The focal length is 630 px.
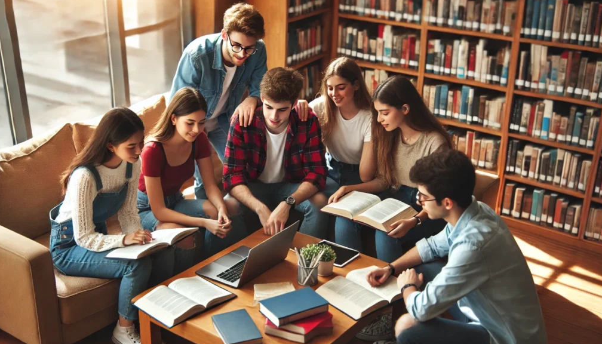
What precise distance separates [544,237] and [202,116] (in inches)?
97.9

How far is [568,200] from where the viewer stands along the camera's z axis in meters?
4.05

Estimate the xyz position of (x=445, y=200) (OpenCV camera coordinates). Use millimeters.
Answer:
(496, 100, 2157)

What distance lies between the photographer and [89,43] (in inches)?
147

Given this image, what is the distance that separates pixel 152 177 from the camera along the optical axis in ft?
9.44

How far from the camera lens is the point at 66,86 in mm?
3700

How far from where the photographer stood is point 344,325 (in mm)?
2240

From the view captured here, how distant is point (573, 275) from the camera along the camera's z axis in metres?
3.62

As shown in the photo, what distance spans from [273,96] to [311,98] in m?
1.98

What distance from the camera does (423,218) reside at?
2.92 m

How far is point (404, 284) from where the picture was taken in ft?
7.66

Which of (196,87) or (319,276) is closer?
(319,276)

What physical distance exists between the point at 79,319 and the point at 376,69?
111 inches

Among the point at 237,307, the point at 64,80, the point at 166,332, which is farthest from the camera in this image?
the point at 64,80

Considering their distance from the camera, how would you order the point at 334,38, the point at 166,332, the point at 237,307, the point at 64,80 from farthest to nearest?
1. the point at 334,38
2. the point at 64,80
3. the point at 166,332
4. the point at 237,307

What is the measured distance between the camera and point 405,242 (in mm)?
3028

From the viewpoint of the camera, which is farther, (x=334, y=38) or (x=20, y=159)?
(x=334, y=38)

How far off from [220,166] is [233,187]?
52 centimetres

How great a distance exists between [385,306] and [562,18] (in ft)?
7.84

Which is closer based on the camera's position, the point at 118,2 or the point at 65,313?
the point at 65,313

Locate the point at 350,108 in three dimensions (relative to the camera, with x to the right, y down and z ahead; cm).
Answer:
(26, -33, 326)

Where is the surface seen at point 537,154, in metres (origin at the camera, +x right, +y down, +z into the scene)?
(1.53, -0.11, 4.06)

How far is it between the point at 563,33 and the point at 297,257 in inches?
92.8
